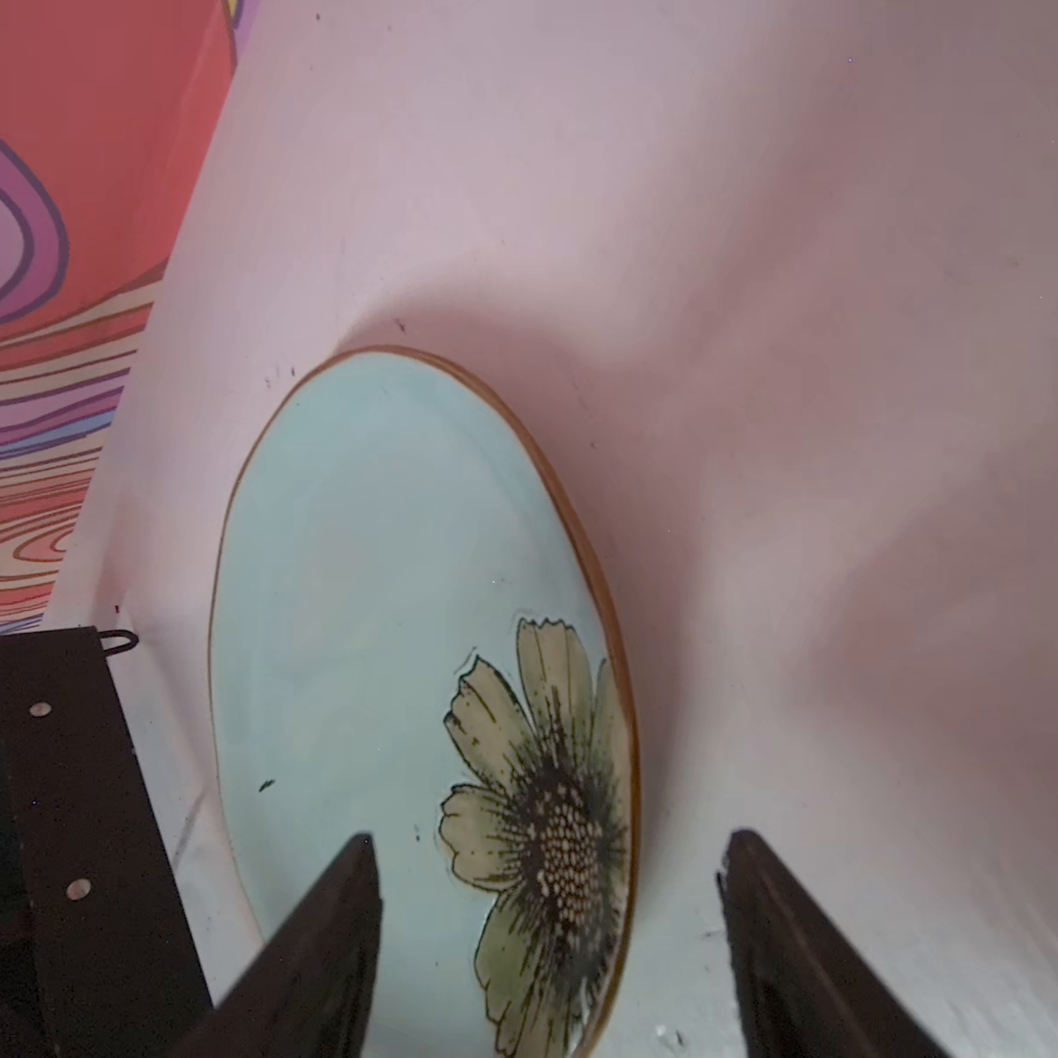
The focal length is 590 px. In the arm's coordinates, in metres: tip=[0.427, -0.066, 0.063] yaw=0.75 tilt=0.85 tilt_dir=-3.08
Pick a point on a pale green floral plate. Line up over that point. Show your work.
Pale green floral plate: pixel (426, 707)
Going straight down, the gripper lands at: (679, 776)
Error right in the image ≈ -0.082 m
Error up in the image ≈ 0.003 m
Image right, in the arm's axes = (cos(yaw), sin(yaw)) = (cos(0.75), sin(0.75)) = (0.732, 0.682)
Image up, in the arm's axes = (-sin(yaw), cos(yaw)) = (-0.682, 0.732)
Move = error right × image right + error up × image up = -0.082 × (0.732, 0.682) + 0.003 × (-0.682, 0.732) = (-0.062, -0.054) m
Goal = tip + move = (0.427, -0.066) + (-0.062, -0.054) = (0.365, -0.120) m
Length of the move = √((-0.062)² + (-0.054)²) = 0.082 m
Lined up before the move (within 0.02 m)? 0.082 ≥ 0.02, so no
